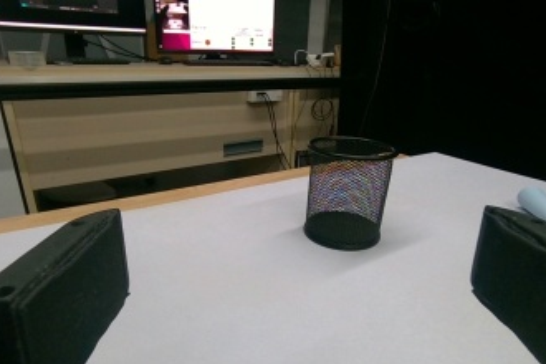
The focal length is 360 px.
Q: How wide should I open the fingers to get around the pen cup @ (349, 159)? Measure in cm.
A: 8 cm
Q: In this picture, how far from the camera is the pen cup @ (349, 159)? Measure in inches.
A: 13 in
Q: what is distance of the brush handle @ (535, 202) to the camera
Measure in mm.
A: 450 mm
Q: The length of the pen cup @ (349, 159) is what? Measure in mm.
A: 122 mm
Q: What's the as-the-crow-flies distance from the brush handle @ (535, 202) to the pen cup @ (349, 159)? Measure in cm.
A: 29 cm
